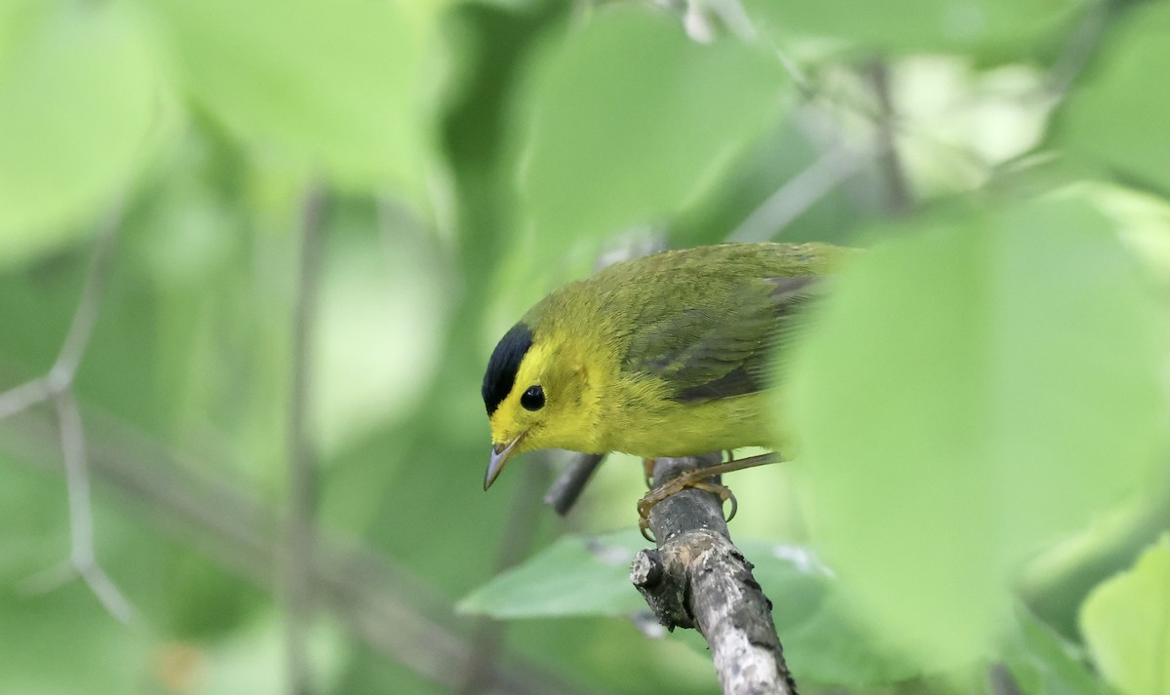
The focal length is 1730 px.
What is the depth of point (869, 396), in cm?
18.0
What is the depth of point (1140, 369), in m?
0.178
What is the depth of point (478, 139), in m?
0.406
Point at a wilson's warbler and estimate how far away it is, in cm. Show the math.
Position in the image: (650, 356)
Endpoints: (492, 419), (843, 250)
Span in pixels = √((843 − 492)² + (419 − 250)²) = 390 px
Physical span ≈ 8.0 cm
Distance from the camera = focal length × physical span ÷ span in pixels = 1730 × 8.0 ÷ 390 = 35.5 cm
